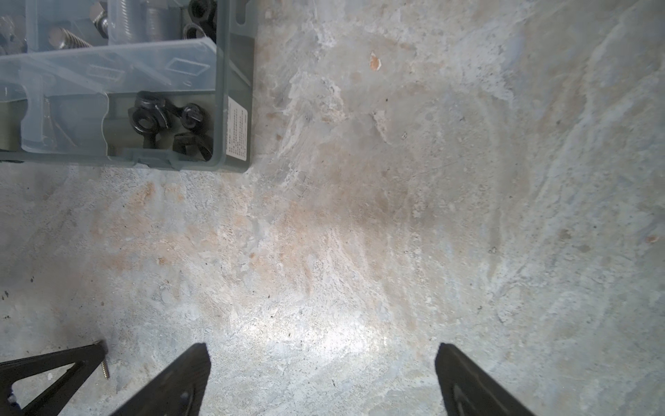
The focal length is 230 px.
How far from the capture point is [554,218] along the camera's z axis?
151mm

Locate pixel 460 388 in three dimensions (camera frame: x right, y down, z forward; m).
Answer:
(0.046, 0.051, 0.077)

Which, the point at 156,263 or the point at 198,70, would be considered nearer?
the point at 198,70

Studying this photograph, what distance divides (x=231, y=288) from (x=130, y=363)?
0.140 m

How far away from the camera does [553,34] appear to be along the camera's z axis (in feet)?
0.477

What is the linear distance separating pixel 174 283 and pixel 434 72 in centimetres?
26.8

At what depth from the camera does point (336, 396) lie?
190 mm

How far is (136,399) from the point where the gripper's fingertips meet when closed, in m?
0.059

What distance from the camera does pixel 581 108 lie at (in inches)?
5.69

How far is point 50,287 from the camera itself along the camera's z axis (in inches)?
10.00

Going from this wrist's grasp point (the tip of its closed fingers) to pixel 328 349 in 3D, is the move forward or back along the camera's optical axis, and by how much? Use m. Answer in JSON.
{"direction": "forward", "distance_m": 0.095}

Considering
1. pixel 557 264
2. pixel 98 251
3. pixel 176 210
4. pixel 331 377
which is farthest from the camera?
pixel 98 251

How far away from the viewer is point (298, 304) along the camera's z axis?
192 mm

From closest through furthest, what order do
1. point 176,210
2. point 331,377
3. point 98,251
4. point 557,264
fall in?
1. point 557,264
2. point 331,377
3. point 176,210
4. point 98,251

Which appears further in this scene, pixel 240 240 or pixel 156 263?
pixel 156 263

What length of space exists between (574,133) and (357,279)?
0.165 meters

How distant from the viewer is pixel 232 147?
0.161 metres

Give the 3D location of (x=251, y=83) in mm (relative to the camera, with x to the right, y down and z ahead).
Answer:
(-55, -102, 181)

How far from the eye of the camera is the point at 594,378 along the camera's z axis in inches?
5.94

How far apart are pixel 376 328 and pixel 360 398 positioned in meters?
0.056

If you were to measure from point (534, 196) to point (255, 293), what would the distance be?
0.706ft

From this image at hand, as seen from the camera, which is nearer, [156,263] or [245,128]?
[245,128]

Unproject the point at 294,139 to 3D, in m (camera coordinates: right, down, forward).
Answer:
(-0.022, -0.062, 0.185)

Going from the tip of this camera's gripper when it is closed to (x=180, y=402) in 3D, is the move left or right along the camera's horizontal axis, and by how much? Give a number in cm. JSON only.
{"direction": "left", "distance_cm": 4.3}

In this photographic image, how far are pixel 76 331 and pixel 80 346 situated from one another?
1.6cm

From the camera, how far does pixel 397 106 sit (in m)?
0.167

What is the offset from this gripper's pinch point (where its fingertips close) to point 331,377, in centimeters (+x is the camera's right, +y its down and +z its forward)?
(0.9, 6.6, 9.5)
